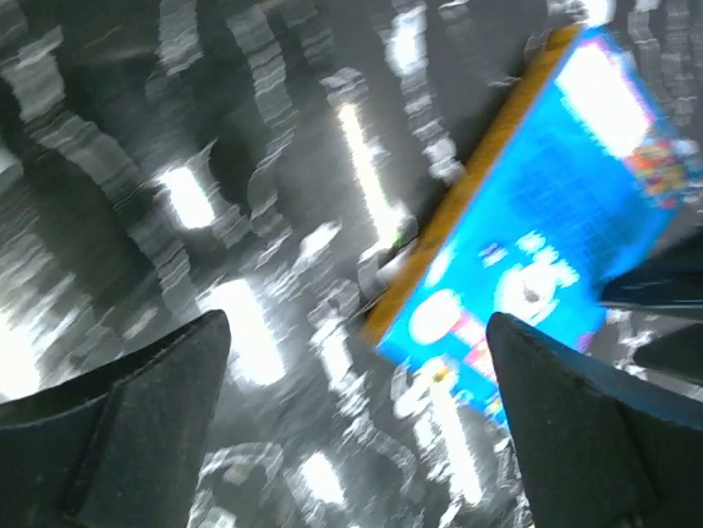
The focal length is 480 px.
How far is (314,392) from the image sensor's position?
23.9 cm

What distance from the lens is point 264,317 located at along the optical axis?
0.218 metres

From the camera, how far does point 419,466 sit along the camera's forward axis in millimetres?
285

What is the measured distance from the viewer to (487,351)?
25.3 centimetres

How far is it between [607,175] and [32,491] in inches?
11.10

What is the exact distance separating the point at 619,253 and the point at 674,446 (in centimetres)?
25.1

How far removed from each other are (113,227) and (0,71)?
0.197ft

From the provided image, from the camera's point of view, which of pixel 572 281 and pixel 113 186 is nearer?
pixel 113 186

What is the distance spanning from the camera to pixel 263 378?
0.737ft

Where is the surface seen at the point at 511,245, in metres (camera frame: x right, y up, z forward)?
(0.083, 0.010, 0.244)

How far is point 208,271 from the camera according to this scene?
0.202 metres

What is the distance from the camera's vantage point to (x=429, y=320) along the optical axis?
234 mm

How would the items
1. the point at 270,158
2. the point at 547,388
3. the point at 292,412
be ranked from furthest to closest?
the point at 292,412 > the point at 270,158 > the point at 547,388

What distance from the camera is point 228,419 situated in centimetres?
22.2

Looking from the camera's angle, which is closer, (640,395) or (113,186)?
(640,395)

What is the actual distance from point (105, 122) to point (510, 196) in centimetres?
18.2

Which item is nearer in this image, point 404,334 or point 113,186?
point 113,186

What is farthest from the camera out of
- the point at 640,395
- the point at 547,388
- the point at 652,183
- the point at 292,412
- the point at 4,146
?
the point at 652,183

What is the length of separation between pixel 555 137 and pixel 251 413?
205mm

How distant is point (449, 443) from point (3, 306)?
23.9cm

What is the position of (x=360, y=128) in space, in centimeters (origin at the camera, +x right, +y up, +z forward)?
(0.4, 6.2, 21.7)

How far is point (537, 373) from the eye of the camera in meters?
0.107

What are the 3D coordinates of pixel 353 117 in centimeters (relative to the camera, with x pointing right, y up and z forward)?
(0.1, 6.6, 21.5)
